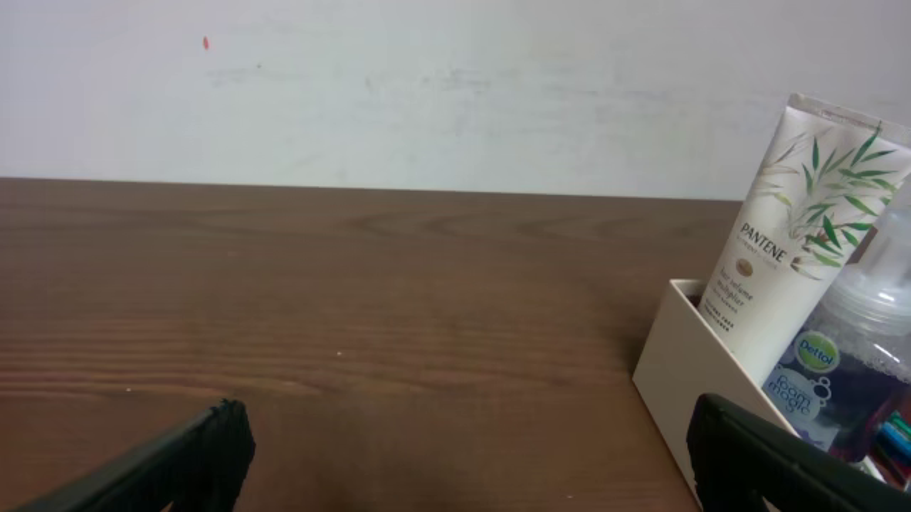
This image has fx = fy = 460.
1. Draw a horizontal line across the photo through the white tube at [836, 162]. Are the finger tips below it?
yes
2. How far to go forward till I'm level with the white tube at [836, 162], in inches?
5.5
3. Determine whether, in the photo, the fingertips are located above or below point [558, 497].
above
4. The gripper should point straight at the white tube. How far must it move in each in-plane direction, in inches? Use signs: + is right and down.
+6.9, -0.7
